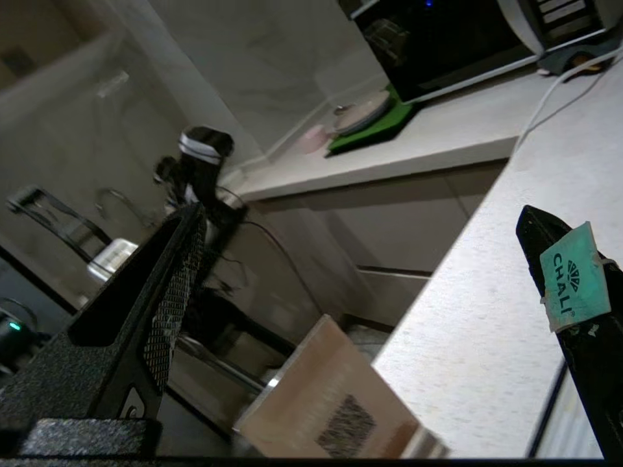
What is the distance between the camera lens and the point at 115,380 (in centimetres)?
7.3

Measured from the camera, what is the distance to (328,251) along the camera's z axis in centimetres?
155.1

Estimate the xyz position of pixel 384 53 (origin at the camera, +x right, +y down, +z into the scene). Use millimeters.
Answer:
(176, -436, 1019)

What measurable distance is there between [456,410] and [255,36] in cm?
161.7

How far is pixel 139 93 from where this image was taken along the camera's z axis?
204.1cm

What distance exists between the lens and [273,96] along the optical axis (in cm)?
169.7

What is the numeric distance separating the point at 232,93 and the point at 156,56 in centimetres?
37.0

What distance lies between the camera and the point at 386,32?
0.977 meters

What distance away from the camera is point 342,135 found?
125.7 centimetres

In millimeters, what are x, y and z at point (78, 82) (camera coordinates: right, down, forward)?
(-1006, -652, 1860)

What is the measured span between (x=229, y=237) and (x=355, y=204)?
0.465 metres

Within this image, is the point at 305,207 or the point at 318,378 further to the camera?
the point at 305,207

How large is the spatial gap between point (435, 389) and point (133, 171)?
1961 mm

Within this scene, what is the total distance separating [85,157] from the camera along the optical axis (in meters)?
1.939

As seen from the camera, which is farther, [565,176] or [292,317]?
[292,317]

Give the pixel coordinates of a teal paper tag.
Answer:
(574, 276)

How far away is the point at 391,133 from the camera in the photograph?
42.41 inches

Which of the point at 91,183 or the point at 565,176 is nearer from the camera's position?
the point at 565,176
